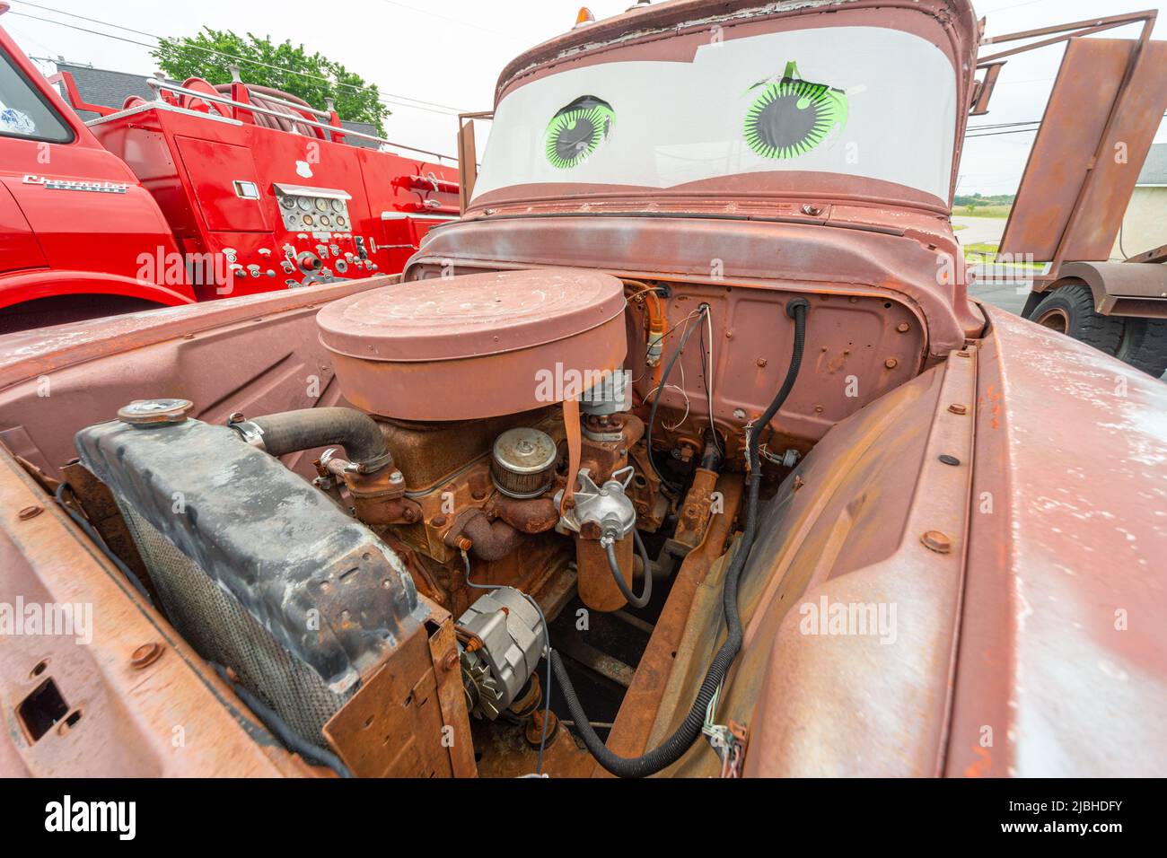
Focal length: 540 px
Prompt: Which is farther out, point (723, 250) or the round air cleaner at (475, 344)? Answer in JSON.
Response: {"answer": "point (723, 250)"}

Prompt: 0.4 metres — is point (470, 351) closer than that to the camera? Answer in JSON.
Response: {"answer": false}

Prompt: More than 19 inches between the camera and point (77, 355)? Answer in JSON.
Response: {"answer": true}

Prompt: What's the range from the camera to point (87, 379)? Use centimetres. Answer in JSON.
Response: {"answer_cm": 91.7}

